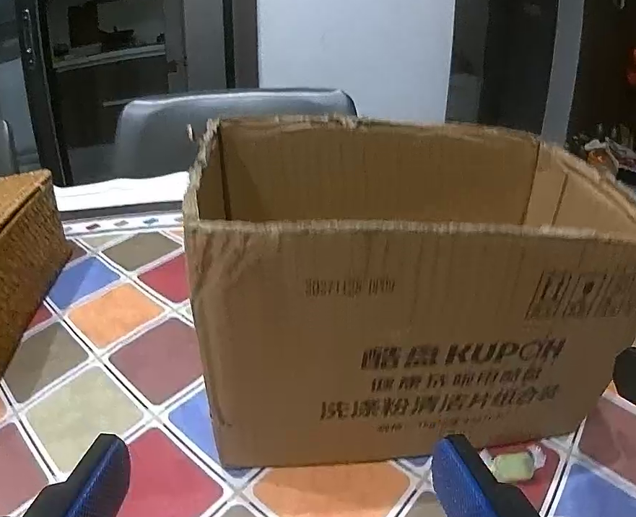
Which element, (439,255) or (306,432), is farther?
(306,432)

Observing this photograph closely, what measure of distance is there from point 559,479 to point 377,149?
0.771 feet

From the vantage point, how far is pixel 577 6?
185.4 centimetres

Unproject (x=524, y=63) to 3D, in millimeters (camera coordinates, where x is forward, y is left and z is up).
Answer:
(2572, -1397, 1347)

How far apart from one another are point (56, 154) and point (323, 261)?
60.95 inches

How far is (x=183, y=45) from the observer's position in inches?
53.91

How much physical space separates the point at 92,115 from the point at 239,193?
10.804ft

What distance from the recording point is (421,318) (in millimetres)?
168

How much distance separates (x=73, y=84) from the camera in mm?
2789

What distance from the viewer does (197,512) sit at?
0.643 feet

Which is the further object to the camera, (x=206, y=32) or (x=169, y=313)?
(x=206, y=32)

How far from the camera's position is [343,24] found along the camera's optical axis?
1.177 m

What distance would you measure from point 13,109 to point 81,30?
997 millimetres

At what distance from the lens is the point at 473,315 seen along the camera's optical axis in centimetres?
17.0

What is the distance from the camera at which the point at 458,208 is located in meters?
0.306

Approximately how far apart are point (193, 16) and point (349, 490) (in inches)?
57.92

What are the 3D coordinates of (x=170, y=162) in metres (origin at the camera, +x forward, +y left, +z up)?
(0.619, 0.214, 0.146)

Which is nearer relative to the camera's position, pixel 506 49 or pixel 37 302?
pixel 37 302

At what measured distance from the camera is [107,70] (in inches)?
110.20

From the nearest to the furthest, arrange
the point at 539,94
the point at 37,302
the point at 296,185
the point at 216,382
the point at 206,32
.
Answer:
the point at 216,382
the point at 296,185
the point at 37,302
the point at 206,32
the point at 539,94

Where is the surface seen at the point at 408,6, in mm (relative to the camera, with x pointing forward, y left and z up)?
(1162, -279, 760)

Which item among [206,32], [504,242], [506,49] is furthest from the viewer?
[506,49]

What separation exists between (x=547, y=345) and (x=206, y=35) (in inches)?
55.51
